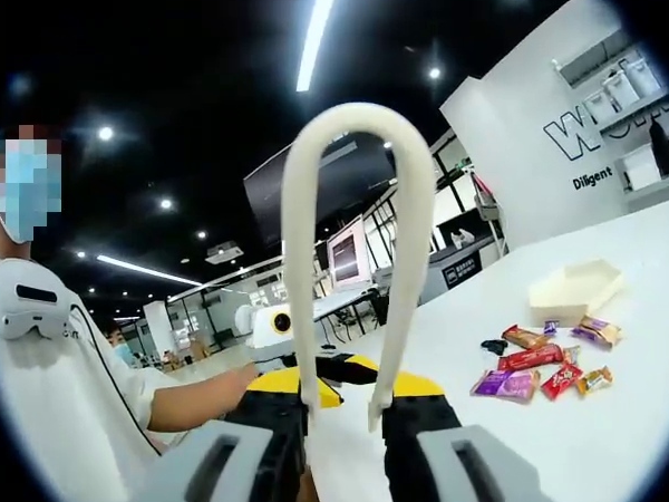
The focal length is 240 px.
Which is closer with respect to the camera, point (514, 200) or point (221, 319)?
point (514, 200)

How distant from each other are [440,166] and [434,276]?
2370mm

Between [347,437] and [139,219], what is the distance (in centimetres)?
387.3

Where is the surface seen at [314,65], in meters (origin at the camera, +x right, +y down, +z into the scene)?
(-0.160, -1.462, 1.412)

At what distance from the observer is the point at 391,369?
6.4cm

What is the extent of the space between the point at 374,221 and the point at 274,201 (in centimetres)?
493.5

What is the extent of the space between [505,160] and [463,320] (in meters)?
2.456

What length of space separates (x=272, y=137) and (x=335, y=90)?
3.010 feet

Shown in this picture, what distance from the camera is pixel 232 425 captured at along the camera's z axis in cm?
5.0

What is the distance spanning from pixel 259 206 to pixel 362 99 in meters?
2.215

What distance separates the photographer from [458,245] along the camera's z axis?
2.278m

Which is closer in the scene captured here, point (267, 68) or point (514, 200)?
point (267, 68)

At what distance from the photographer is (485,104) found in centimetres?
188.0

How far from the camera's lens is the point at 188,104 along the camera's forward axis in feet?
4.989

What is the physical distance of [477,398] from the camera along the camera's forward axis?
0.644ft

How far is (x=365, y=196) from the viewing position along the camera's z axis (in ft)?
2.616

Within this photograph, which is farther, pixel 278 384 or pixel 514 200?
pixel 514 200

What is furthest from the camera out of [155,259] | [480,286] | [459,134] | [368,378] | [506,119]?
[155,259]

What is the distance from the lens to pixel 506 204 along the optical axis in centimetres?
206.6

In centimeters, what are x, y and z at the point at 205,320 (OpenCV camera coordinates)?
(-280.5, 147.0, 438.4)

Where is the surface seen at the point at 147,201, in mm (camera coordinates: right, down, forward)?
(-2549, -724, 2411)

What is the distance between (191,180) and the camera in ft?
8.344

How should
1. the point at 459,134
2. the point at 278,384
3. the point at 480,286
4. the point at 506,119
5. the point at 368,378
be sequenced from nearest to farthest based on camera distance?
the point at 278,384 < the point at 368,378 < the point at 480,286 < the point at 506,119 < the point at 459,134
